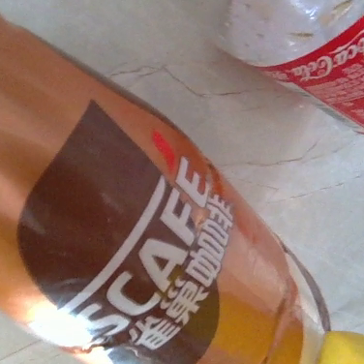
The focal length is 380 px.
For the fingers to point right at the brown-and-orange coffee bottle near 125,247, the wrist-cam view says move up.
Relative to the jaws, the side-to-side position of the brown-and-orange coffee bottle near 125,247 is 0.3 cm to the left.
